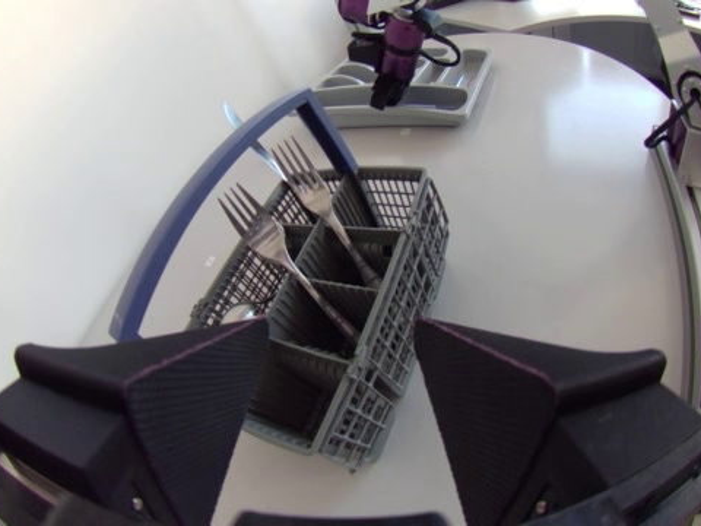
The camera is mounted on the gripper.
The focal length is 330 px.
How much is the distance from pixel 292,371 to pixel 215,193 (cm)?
49.9 centimetres
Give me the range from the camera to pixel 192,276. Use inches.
19.2 inches
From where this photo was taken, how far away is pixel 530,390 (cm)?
4.9 centimetres
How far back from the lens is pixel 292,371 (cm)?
25.5 centimetres
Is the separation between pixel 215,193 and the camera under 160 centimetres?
Yes
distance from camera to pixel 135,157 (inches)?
22.9 inches
